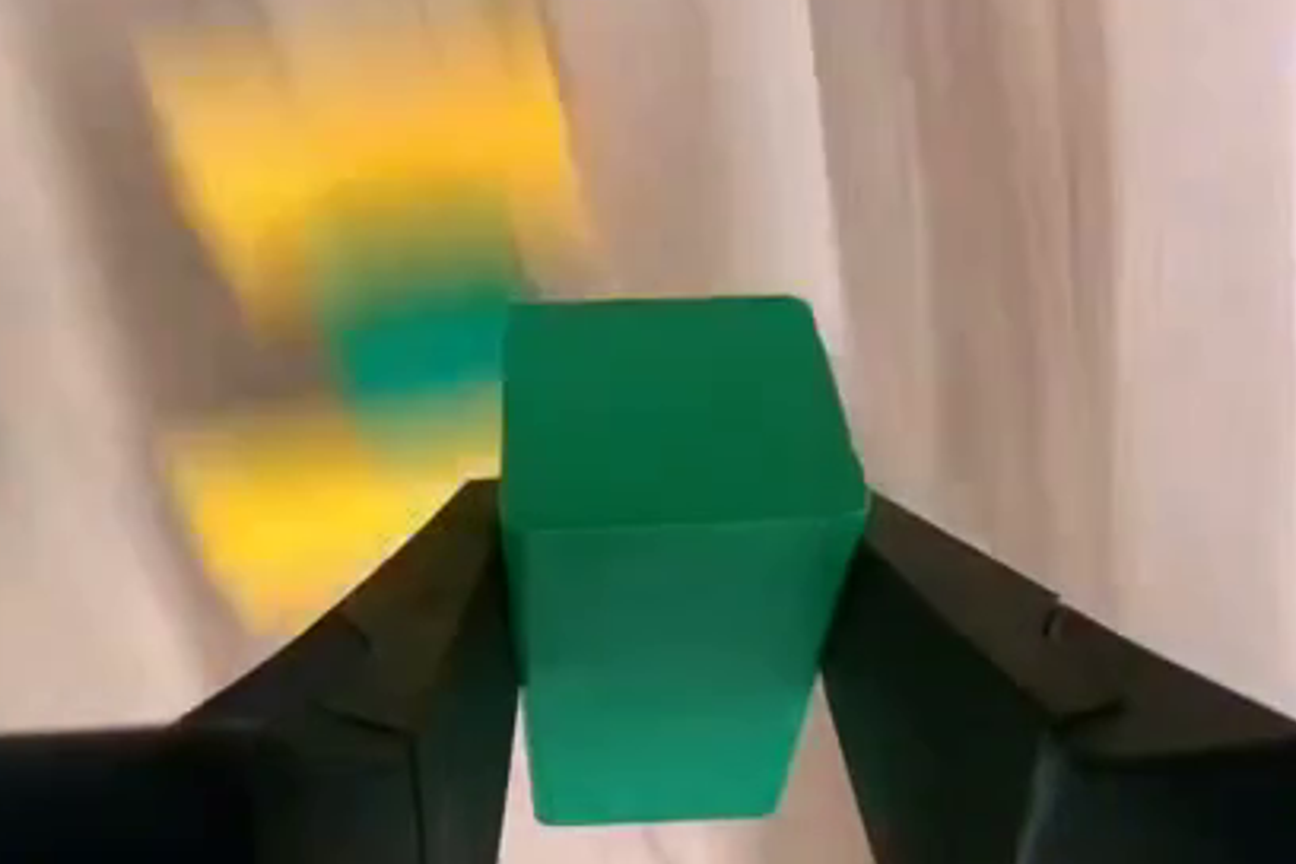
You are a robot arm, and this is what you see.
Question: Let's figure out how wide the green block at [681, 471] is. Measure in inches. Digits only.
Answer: 1.1

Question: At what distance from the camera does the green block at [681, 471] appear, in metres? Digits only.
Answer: 0.084

